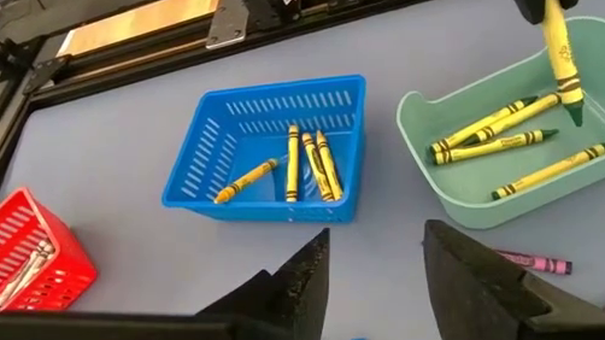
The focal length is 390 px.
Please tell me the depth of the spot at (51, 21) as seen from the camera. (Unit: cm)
292.9 centimeters
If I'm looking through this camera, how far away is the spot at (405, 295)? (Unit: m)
0.256 meters
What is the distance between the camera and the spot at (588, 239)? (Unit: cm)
23.0 centimeters
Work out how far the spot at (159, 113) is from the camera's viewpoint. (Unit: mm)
464 millimeters
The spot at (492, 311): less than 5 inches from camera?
yes
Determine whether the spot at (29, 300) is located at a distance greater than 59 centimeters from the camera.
no
